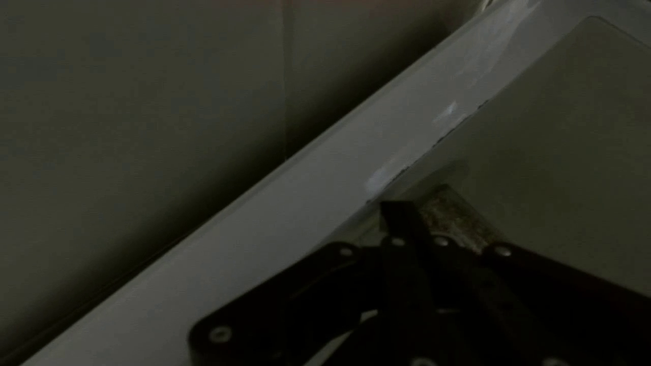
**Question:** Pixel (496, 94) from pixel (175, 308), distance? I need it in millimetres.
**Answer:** 165 mm.

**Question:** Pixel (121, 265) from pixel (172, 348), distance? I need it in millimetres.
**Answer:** 60 mm.

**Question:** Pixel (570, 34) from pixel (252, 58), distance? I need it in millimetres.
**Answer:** 165 mm.

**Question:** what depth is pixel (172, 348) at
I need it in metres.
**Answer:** 0.134 m.

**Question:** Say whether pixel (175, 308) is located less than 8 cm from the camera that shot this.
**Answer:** No.

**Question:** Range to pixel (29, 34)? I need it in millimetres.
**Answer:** 86 mm.

